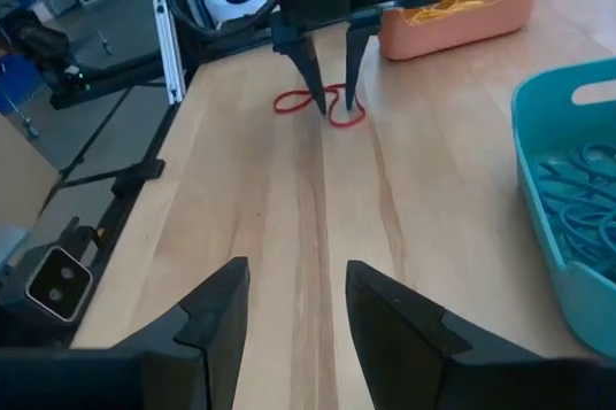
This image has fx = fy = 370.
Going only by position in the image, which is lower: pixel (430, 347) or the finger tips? pixel (430, 347)
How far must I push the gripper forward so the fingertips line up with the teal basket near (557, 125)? about 12.2 centimeters
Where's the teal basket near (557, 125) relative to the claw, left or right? right
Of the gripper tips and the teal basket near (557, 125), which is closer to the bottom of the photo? the gripper tips
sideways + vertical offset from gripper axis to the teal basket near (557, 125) right: 16.0 centimeters; up: 2.6 centimeters
